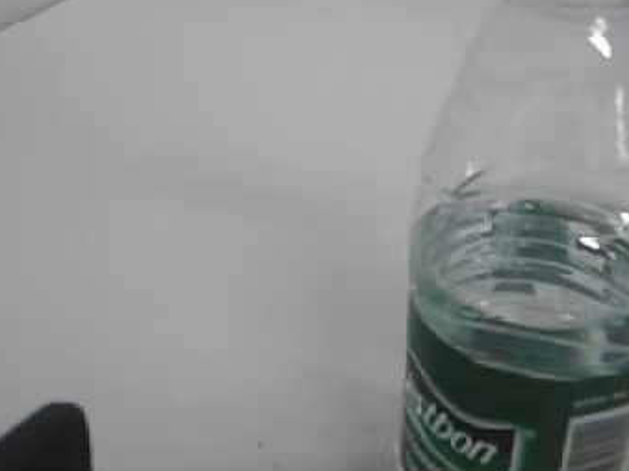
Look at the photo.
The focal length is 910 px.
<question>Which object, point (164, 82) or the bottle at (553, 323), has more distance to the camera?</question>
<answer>Point (164, 82)</answer>
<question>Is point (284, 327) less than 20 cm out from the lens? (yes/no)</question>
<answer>No</answer>
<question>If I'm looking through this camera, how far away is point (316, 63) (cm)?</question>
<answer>55.3 cm</answer>
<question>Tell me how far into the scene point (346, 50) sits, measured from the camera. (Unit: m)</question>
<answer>0.570 m</answer>
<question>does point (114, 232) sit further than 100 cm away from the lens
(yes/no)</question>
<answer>No</answer>
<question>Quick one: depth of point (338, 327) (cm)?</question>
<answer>35.5 cm</answer>
